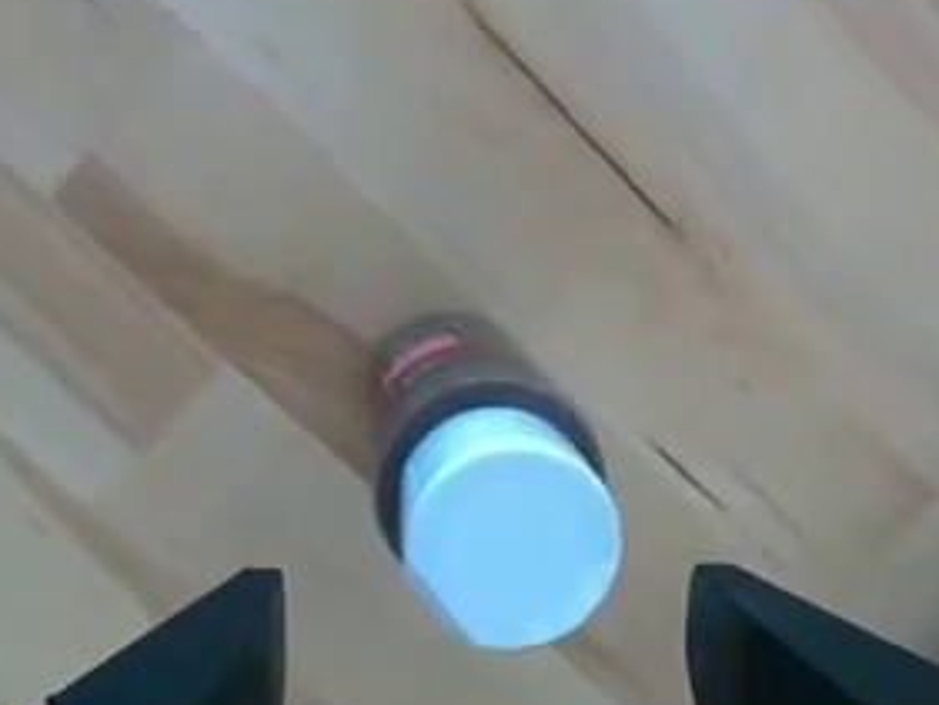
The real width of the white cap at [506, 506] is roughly 1.2 inches.
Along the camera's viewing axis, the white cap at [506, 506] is 5.3 inches out.
